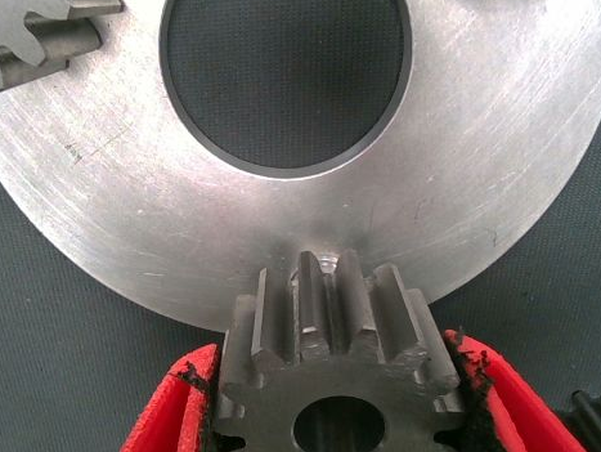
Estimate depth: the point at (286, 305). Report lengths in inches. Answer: 3.5 in.
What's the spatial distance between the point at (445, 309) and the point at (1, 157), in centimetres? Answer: 11.4 cm.
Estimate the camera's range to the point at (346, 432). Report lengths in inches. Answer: 3.4 in.
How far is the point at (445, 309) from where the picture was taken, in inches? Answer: 5.3 in.
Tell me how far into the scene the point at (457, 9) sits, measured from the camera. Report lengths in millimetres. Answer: 96 mm.
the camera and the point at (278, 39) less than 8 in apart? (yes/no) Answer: Yes.
